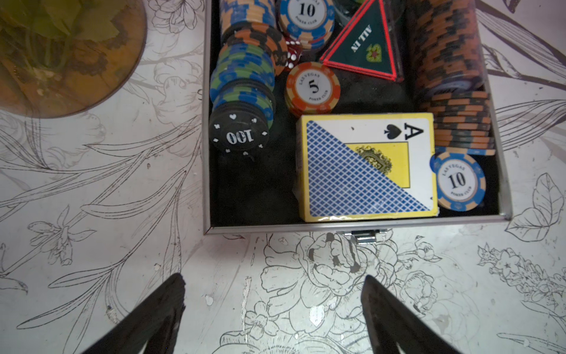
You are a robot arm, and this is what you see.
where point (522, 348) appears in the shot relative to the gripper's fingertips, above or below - below
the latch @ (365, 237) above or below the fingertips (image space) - above
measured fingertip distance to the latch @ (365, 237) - 6.6 cm
